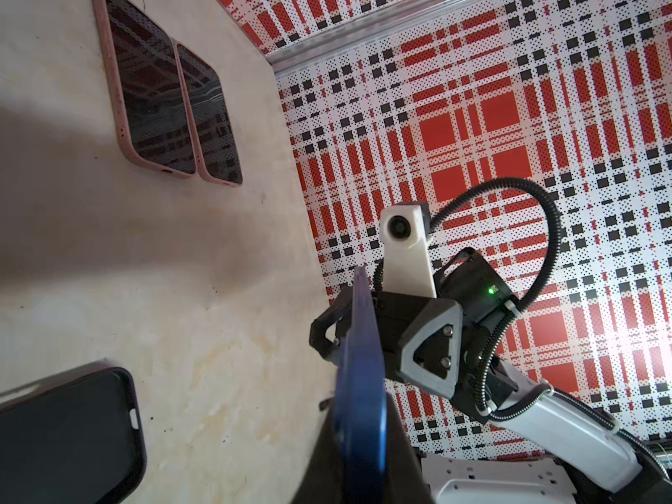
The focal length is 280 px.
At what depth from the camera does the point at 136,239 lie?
243 mm

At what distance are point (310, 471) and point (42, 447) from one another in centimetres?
18.4

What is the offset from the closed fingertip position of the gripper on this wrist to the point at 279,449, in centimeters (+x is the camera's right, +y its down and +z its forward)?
(-7.5, 17.5, 26.3)

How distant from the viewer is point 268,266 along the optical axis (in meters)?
0.432

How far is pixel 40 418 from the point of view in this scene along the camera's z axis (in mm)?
165

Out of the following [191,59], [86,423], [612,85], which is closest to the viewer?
[86,423]

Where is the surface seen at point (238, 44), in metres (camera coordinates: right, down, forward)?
(-0.167, -0.339, 0.511)

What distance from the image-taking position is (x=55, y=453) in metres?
0.168

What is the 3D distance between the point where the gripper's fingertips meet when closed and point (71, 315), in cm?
19.5

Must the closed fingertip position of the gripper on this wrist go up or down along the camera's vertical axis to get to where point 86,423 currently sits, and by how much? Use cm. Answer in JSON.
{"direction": "down", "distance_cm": 4.5}

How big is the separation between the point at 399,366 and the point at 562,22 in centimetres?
78.6

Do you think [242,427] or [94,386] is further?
[242,427]

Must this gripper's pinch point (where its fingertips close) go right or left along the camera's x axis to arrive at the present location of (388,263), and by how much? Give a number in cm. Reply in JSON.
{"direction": "right", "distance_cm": 3.9}

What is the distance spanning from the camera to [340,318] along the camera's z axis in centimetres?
23.7

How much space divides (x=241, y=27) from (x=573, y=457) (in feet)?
2.768

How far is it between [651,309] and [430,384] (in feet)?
2.353

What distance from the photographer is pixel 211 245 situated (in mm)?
325

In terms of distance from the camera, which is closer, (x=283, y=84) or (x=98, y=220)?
(x=98, y=220)

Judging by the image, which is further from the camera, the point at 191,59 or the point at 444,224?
the point at 444,224

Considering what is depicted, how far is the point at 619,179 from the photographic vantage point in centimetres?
54.9

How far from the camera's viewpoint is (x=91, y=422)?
0.185m

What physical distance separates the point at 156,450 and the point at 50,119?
0.734 feet

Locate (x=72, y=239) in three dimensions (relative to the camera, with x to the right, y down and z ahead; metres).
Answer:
(-0.169, -0.008, 0.200)

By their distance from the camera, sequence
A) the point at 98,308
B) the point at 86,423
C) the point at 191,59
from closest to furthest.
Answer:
the point at 86,423
the point at 98,308
the point at 191,59

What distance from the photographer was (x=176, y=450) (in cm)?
23.3

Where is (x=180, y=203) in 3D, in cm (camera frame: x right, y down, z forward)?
(-15.1, -4.4, 29.5)

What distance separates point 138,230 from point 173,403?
0.133 meters
